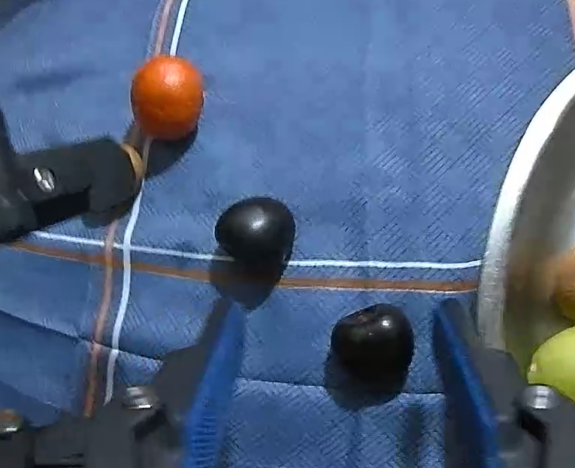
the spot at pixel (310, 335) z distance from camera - 160mm.
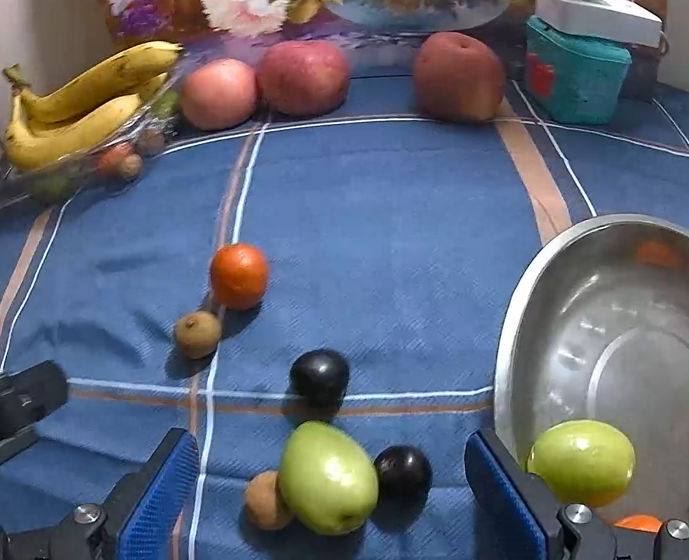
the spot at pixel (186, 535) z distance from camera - 150mm.
